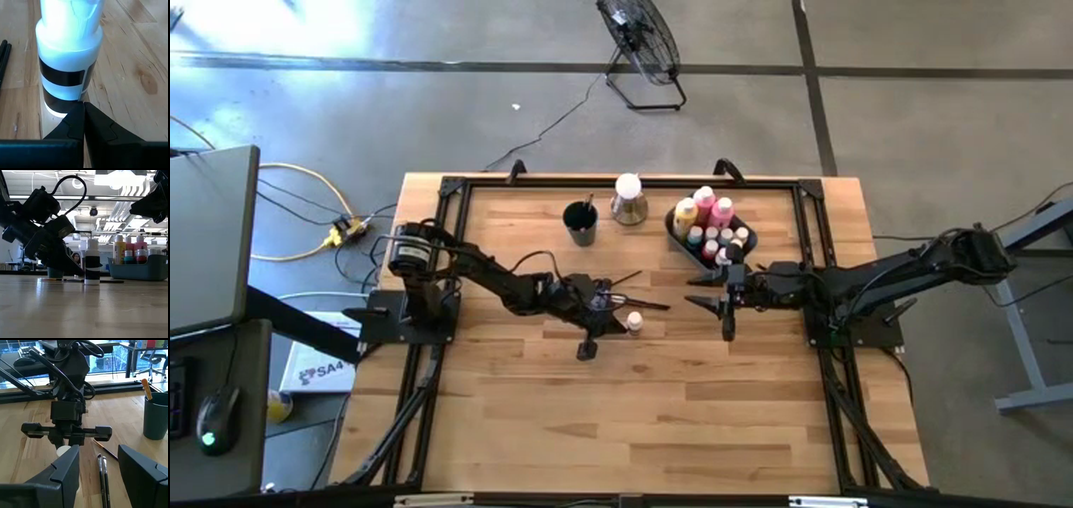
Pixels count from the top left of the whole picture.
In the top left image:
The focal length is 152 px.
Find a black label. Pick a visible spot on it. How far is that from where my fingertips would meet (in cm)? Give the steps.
Where the fingertips would meet: at (83, 111), depth ≈ 11.0 cm
Black label: at (62, 76), depth ≈ 8.3 cm
Forward = object depth - fingertip depth = 8.3 - 11.0 = -2.7 cm
Right of the fingertips ≈ -1.4 cm
Down from the fingertips ≈ -2.4 cm
Total distance = √(forward² + right² + down²) = √((-2.7)² + (-1.4)² + (-2.4)²) = 3.9 cm
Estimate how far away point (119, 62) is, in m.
0.17
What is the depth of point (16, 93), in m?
0.14
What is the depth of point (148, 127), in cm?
12.7
